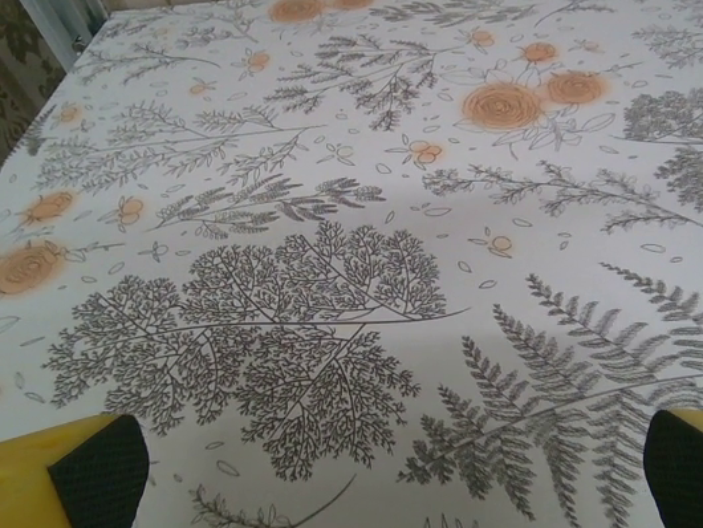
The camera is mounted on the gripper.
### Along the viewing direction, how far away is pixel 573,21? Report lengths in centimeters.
30.4 cm

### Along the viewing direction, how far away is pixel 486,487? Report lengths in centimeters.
15.5 cm

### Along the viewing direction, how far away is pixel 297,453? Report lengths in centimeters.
17.1 cm

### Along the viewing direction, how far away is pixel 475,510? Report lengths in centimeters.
15.2 cm

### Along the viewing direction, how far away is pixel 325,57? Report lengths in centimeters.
31.7 cm

